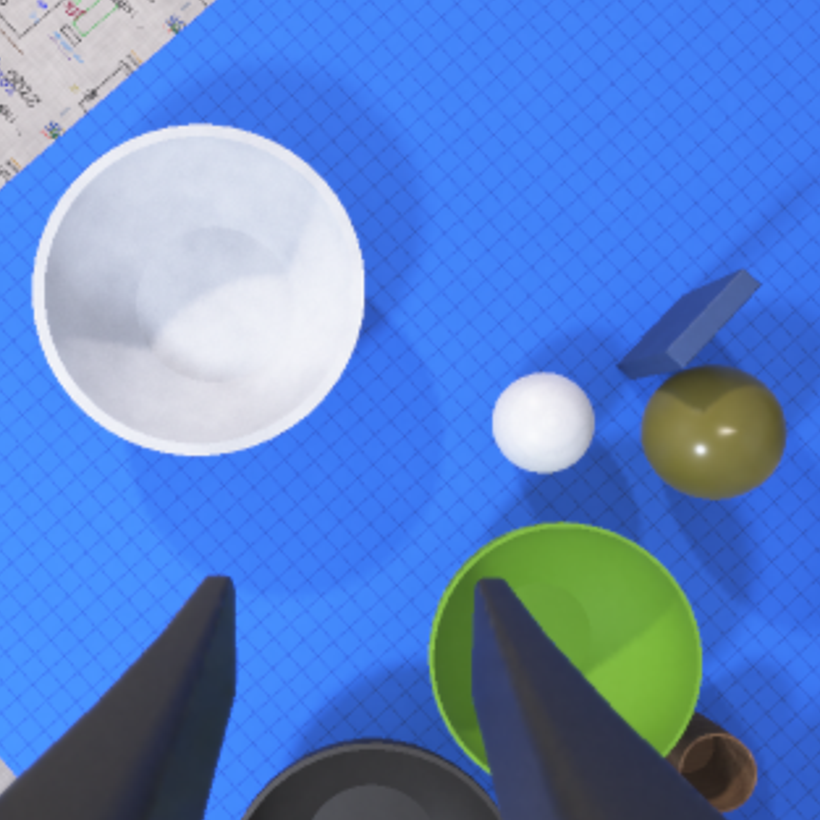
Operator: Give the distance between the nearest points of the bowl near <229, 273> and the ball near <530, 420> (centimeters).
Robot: about 6.8 cm
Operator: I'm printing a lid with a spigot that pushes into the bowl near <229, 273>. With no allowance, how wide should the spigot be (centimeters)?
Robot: about 12.5 cm
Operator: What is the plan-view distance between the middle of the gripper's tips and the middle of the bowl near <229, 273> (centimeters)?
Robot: about 10.6 cm
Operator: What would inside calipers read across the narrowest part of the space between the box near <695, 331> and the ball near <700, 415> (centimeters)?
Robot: about 0.6 cm
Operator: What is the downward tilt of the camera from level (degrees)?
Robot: about 86°
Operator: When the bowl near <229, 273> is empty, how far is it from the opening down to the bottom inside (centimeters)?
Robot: about 4.1 cm
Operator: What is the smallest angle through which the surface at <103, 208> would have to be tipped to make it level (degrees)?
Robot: about 60°
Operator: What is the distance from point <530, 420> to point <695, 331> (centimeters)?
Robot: about 7.1 cm
